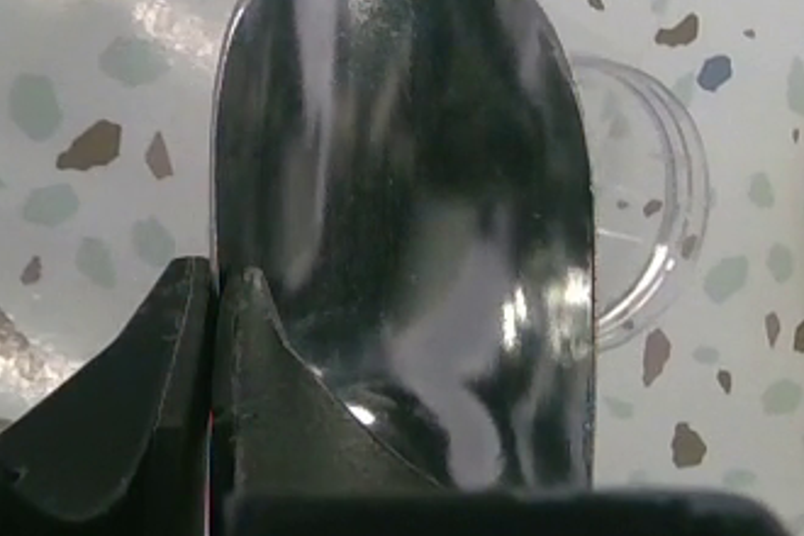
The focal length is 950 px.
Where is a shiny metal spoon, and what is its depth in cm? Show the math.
Pixel: (403, 159)
Edge pixels: (215, 201), (590, 201)
Apparent size = 590 - 215 = 375 px
True size: about 6.6 cm
Distance from the camera = focal length * true size / apparent size = 950 * 6.6 / 375 = 16.7 cm
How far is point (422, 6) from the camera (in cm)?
15.8
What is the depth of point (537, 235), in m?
0.16
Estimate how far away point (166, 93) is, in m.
0.28
